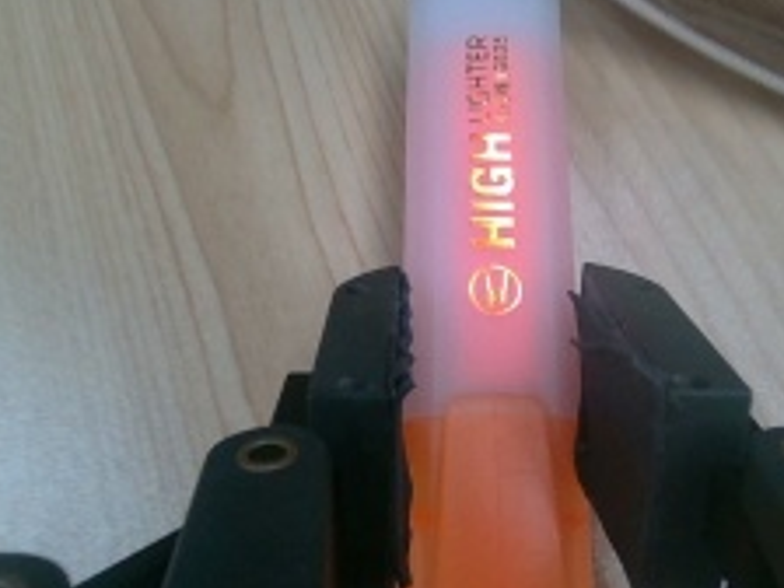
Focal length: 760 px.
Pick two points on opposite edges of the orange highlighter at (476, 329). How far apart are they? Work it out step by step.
True size ~ 1.8 cm
Edge pixels: (414, 329), (572, 329)
Size in pixels = 572 - 414 = 158 px
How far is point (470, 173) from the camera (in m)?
0.095
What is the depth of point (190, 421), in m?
0.121
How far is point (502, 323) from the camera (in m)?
0.086
